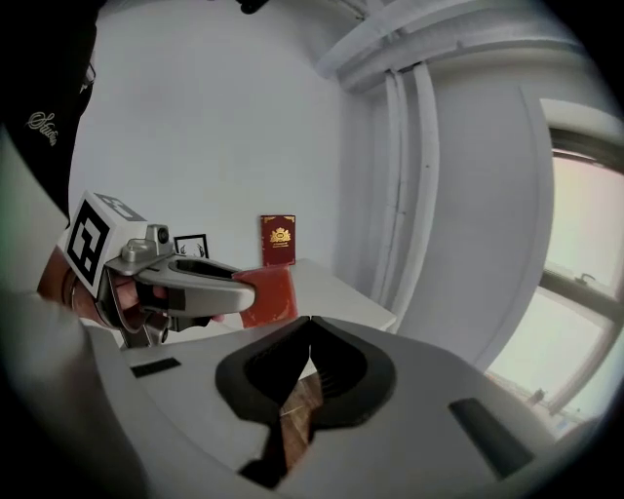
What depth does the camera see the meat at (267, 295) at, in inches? Close to 4.9 in.
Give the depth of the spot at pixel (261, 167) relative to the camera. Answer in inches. It's 26.4 in away.
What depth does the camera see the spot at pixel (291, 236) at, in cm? 78.8 cm from the camera.
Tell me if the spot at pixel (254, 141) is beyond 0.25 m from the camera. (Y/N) Y.
